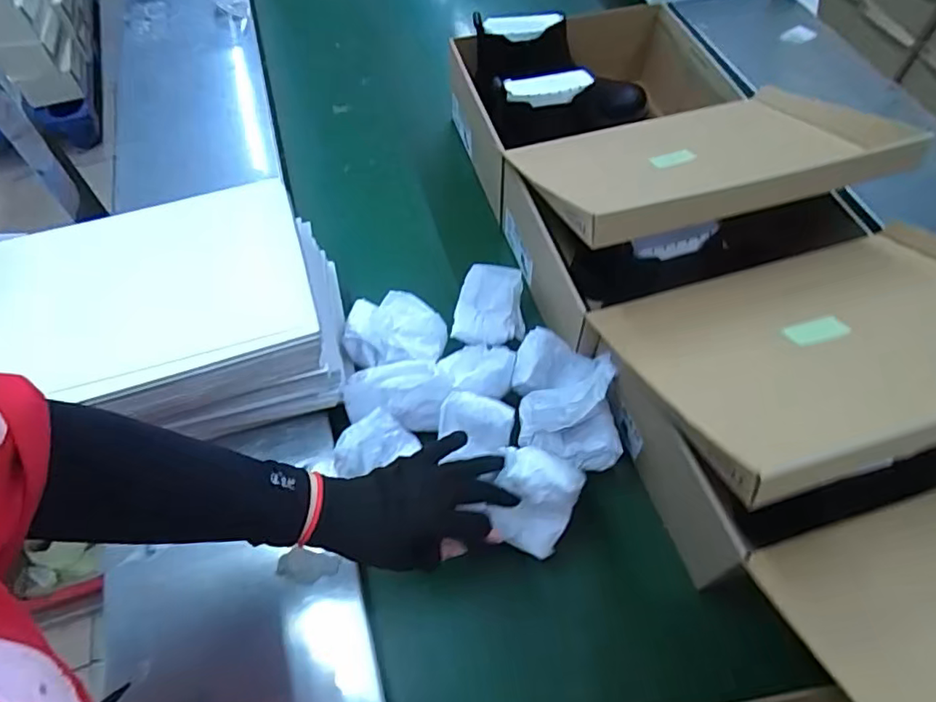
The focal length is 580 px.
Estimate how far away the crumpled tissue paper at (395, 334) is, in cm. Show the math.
Edge pixels: (343, 332), (448, 331)
Actual size ≈ 11.7 cm
Size in the image = √((448 - 343)² + (332 - 331)²) = 105 px
Depth = focal length · actual size / size in the image = 580 · 11.7 / 105 = 64.6 cm
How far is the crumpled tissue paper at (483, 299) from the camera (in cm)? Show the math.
Edge pixels: (488, 264), (488, 346)
Actual size ≈ 9.8 cm
Size in the image = 346 - 264 = 82 px
Depth = focal length · actual size / size in the image = 580 · 9.8 / 82 = 69.3 cm
